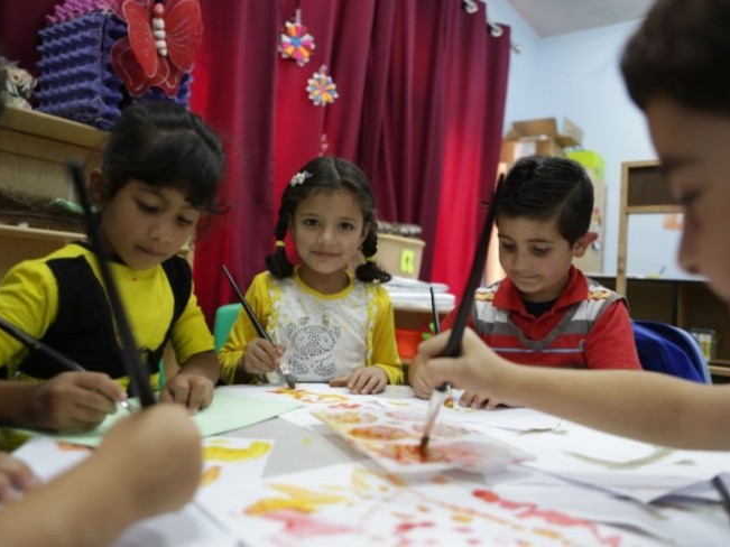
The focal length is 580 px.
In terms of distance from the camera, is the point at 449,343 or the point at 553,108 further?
the point at 553,108

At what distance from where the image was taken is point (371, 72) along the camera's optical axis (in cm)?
258

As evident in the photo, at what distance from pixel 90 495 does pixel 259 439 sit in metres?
0.29

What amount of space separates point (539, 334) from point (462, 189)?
7.17 ft

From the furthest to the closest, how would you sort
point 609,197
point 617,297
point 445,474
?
point 609,197 > point 617,297 > point 445,474

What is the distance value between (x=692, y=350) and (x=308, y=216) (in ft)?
2.74

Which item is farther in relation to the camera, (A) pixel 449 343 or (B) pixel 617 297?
(B) pixel 617 297

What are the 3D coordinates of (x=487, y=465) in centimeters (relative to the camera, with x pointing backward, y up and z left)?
(-55, -18, -12)

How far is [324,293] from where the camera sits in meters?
1.41

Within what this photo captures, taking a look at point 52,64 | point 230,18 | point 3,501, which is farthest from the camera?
point 230,18

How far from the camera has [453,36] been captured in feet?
10.1

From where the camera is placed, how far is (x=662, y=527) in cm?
44

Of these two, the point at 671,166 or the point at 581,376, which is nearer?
the point at 671,166

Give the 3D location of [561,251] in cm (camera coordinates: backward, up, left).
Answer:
(-115, 4, -39)

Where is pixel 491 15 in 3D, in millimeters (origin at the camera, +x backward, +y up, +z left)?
(-3560, 1589, -779)

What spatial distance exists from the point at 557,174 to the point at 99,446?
1014 mm

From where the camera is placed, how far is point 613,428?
587mm

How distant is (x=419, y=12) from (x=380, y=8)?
16.9 inches

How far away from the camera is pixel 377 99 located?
2.56m

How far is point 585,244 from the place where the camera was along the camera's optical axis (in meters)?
1.22

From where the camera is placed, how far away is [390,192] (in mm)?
2659

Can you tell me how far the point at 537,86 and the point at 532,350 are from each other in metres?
3.36

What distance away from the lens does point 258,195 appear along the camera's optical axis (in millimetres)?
2130
